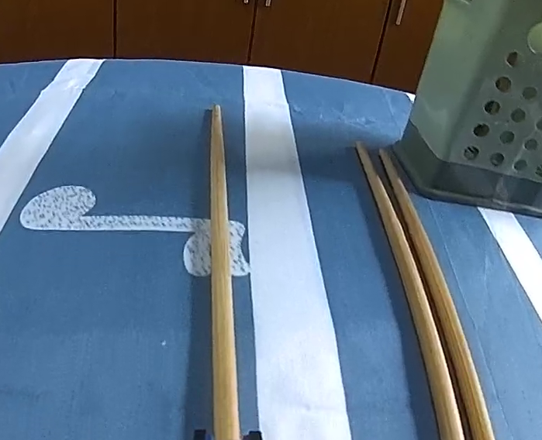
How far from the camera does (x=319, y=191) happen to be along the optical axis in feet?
0.74

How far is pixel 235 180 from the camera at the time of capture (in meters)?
0.22

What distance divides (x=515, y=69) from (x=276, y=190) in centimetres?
13.1

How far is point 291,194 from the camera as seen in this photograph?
0.22 metres

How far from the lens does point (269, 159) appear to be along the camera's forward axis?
243 mm

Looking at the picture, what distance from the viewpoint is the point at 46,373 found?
12.5 centimetres

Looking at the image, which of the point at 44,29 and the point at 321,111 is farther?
the point at 44,29

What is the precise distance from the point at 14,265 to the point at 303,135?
17.1 cm

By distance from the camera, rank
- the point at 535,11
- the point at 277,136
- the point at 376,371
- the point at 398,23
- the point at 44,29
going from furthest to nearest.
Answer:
the point at 398,23, the point at 44,29, the point at 277,136, the point at 535,11, the point at 376,371

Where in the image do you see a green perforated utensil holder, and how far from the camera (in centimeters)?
(531, 91), 20.7 centimeters

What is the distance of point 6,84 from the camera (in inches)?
11.19

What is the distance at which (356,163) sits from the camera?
256 millimetres

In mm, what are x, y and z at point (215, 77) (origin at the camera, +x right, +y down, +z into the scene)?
(-36, -100, 321)

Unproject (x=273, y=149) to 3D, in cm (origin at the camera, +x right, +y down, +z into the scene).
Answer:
(0.2, -3.8, 25.2)

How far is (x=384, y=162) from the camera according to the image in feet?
0.85

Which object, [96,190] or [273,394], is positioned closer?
[273,394]

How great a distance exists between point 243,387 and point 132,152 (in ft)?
0.46

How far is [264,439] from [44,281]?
0.309 ft
